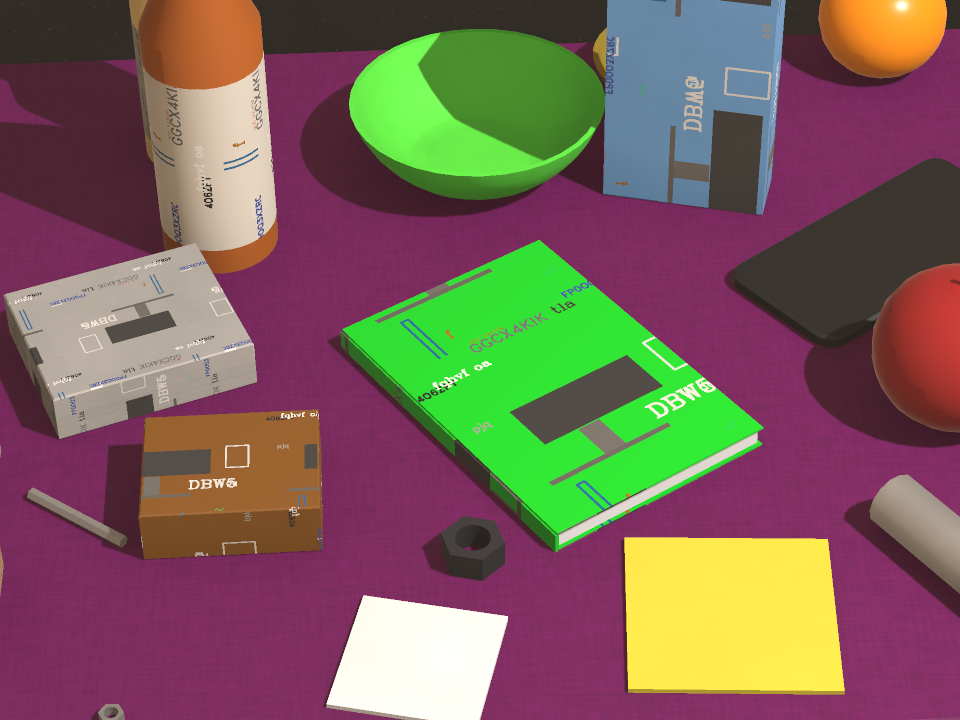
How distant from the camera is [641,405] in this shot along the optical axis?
4.069ft

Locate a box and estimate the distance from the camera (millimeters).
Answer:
(231,484), 1178 millimeters

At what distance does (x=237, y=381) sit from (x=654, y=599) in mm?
246

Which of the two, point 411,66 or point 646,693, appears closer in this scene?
point 646,693

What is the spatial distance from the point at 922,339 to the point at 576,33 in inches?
21.82

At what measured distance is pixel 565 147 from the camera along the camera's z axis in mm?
1396

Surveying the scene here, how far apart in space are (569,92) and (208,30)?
9.62 inches

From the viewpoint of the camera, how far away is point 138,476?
1.22 meters

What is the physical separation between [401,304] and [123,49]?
0.46m

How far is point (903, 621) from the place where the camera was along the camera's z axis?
3.761 feet

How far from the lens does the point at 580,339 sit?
1.28m

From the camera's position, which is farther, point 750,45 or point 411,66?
point 411,66

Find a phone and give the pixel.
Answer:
[858,255]

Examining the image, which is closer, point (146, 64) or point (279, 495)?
point (279, 495)

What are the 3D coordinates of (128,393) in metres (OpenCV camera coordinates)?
(-0.168, 0.016, 1.244)

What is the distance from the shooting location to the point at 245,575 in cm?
117.3

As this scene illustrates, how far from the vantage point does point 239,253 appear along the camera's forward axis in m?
1.33

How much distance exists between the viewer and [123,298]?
4.213 ft

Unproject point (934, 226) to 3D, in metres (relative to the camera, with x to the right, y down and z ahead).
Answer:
(0.236, -0.069, 1.348)
